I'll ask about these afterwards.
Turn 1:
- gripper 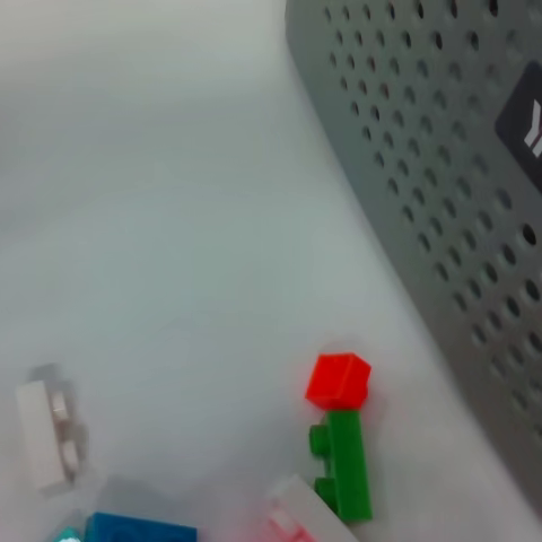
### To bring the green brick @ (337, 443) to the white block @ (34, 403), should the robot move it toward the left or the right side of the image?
left

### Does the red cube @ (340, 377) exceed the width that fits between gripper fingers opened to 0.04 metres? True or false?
false

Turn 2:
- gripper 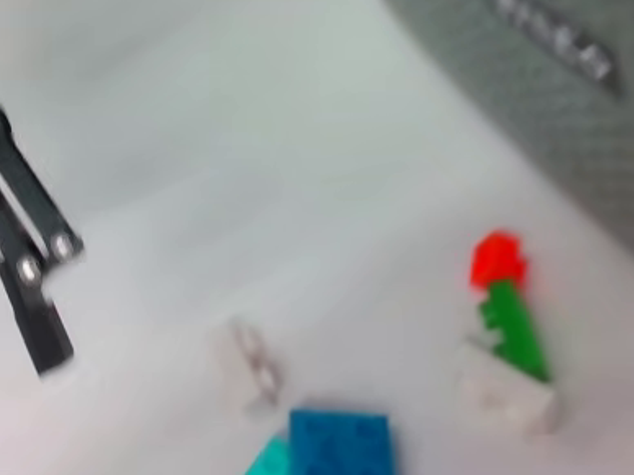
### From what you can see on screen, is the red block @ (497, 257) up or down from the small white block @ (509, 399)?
up

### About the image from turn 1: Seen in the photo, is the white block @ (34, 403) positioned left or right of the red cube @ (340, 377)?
left

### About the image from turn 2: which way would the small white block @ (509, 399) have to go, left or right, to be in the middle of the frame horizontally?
left

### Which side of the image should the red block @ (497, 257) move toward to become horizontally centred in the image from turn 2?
left

